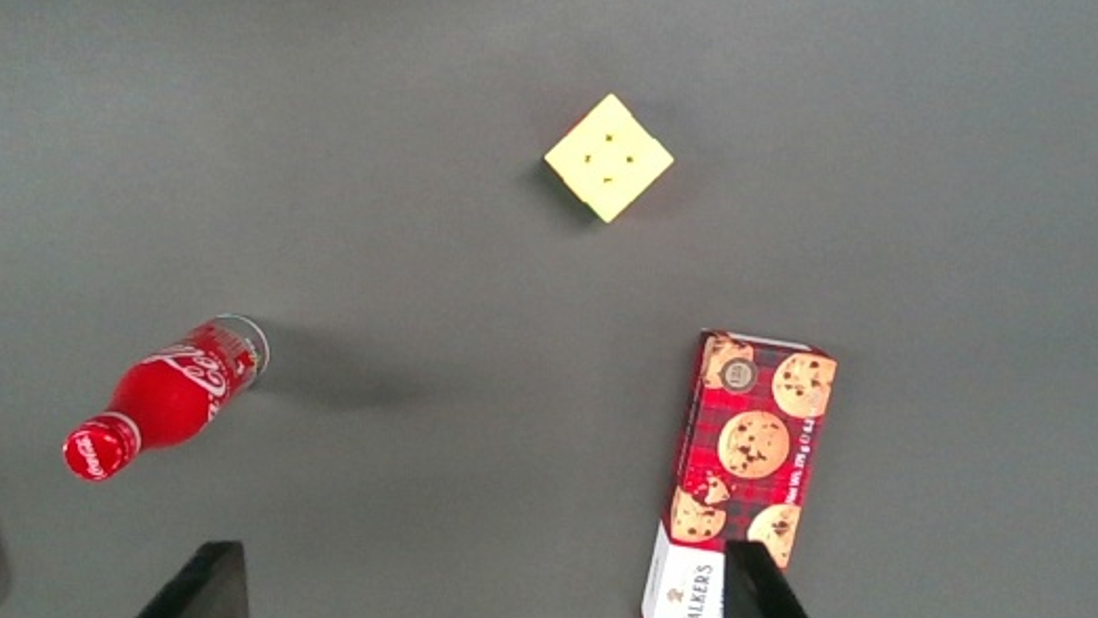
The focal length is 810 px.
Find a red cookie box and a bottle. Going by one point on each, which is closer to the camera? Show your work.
Red cookie box: at (758, 392), depth: about 54.2 cm
Bottle: at (184, 383), depth: about 45.7 cm
Depths: 45.7 < 54.2
Closer to the camera: bottle
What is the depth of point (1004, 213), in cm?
56.5
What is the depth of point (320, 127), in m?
0.541
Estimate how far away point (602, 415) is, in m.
0.580
